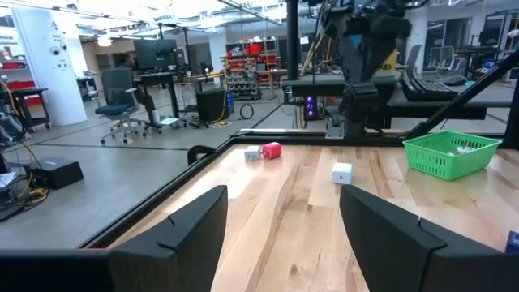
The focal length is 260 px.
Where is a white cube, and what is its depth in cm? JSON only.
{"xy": [343, 169], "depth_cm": 52.2}
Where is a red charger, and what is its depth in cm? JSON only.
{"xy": [271, 149], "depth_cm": 67.4}
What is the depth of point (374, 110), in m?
0.696
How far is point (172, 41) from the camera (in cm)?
394.8
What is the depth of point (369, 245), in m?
0.083
